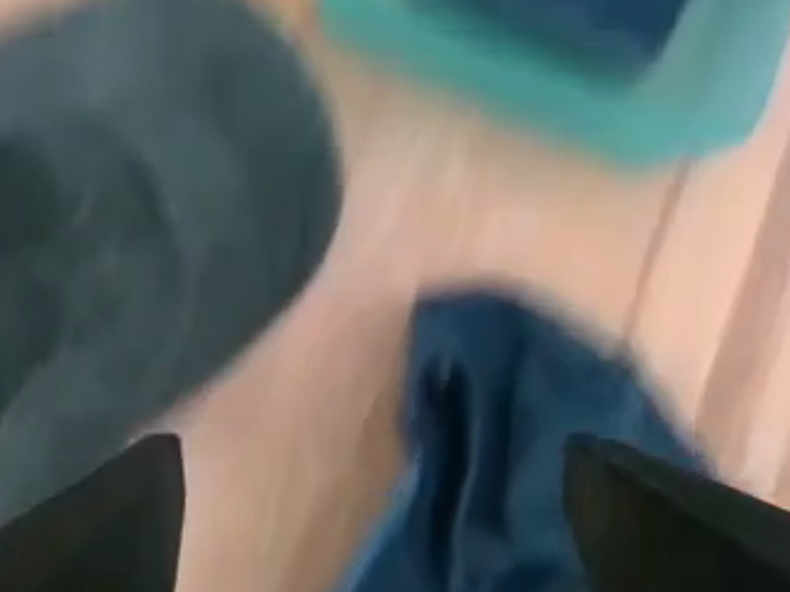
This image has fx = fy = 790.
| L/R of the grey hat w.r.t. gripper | Left |
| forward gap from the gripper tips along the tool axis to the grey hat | 6.7 inches |
